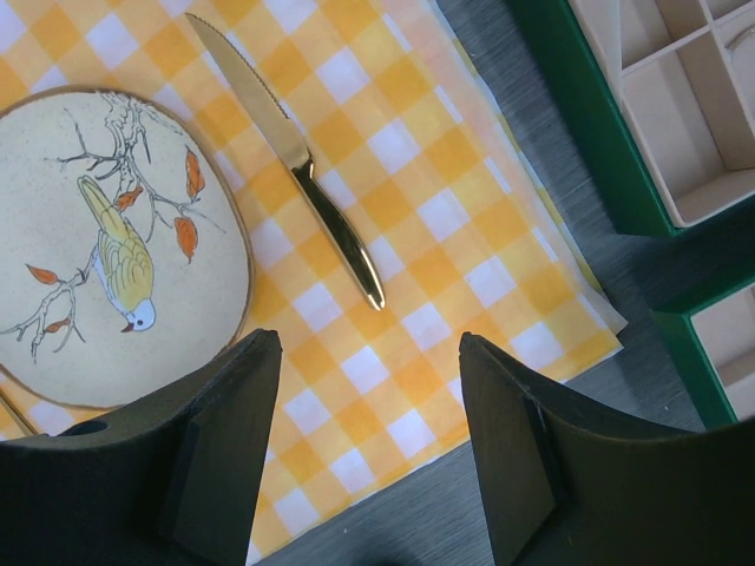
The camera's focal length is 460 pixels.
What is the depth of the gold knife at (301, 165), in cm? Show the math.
Real size ≈ 19.8 cm
Endpoints: (209, 23), (384, 294)
Apparent size = √((384 - 209)² + (294 - 23)²) = 323 px
Distance from the camera = focal length · real size / apparent size = 460 · 19.8 / 323 = 28.2 cm
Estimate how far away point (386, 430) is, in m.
0.311
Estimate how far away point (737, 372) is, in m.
0.300
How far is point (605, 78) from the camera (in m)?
0.225
